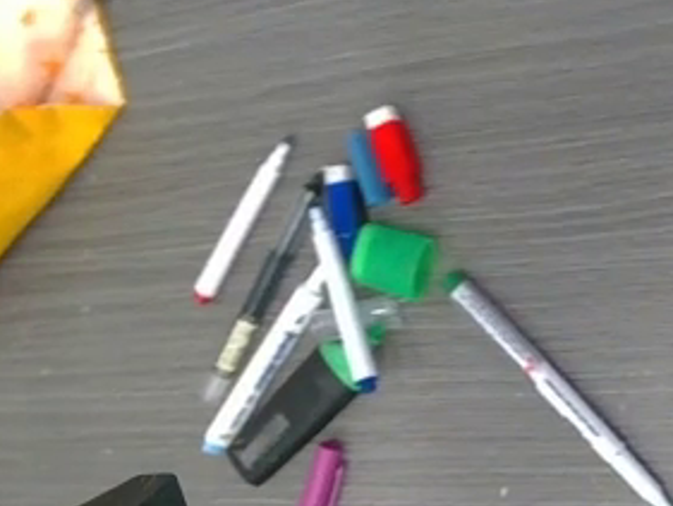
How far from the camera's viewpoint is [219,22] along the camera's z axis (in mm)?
490

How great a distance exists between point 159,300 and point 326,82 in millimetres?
133

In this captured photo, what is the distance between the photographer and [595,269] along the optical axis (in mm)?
399

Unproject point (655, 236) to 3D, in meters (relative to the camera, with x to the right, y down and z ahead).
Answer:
(0.122, -0.007, 0.388)

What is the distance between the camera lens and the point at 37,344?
54.7 centimetres

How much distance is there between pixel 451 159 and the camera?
1.415 ft

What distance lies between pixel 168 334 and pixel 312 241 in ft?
0.296

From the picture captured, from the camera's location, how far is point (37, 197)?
52.0 centimetres

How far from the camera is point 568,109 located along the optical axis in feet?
1.331

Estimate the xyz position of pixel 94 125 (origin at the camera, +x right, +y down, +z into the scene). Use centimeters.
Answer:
(-11.0, -5.7, 51.4)

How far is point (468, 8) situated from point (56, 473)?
308mm

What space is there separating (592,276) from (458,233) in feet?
0.197

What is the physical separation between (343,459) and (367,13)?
0.624 feet

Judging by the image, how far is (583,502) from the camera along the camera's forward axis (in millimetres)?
400

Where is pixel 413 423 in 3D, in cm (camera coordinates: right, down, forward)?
(3.3, 7.3, 43.9)

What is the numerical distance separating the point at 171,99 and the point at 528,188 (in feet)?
0.590

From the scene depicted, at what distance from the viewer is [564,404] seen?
1.299 feet

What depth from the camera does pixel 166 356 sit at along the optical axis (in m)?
0.506
